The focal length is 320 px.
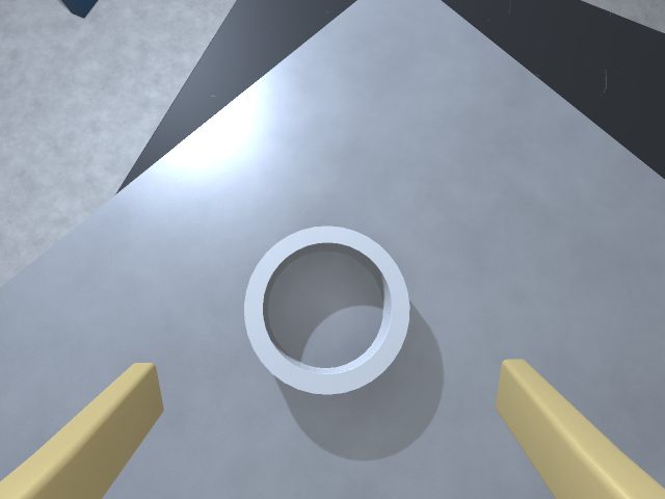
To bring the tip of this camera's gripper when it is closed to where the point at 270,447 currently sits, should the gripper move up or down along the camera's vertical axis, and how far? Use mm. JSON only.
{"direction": "down", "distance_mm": 79}

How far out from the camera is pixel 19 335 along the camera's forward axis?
195 mm

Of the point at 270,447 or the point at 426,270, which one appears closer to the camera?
the point at 270,447

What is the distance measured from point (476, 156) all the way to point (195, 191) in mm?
207

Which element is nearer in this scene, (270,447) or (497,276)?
(270,447)

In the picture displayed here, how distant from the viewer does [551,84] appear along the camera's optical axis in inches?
10.36

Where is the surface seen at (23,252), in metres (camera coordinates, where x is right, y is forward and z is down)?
(-0.975, 1.013, 0.008)

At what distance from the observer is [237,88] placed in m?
0.242

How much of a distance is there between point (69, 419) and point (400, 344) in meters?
0.198

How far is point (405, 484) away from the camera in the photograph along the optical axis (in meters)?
0.192

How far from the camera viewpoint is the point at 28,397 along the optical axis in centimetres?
18.8

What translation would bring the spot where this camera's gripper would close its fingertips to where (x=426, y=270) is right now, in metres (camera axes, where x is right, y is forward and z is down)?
(0.066, 0.130, -0.025)

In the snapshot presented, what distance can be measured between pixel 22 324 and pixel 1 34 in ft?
5.366

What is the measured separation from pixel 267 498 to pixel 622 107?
387 millimetres

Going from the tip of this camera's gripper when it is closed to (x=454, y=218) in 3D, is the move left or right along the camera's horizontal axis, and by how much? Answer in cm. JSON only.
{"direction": "right", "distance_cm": 8.9}

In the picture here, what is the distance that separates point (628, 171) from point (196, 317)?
0.336m

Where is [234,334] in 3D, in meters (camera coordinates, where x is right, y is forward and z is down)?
(-0.062, 0.204, 0.054)

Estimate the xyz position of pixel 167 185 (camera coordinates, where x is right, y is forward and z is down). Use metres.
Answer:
(-0.114, 0.222, -0.044)

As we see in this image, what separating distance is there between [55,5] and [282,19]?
5.153 ft

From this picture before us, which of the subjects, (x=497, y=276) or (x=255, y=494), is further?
(x=497, y=276)

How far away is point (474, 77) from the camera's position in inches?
10.20

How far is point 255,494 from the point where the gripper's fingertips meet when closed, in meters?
0.146

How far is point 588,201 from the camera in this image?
24.2 cm

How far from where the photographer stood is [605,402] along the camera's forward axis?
0.691 feet

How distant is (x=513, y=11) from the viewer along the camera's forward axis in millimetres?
277
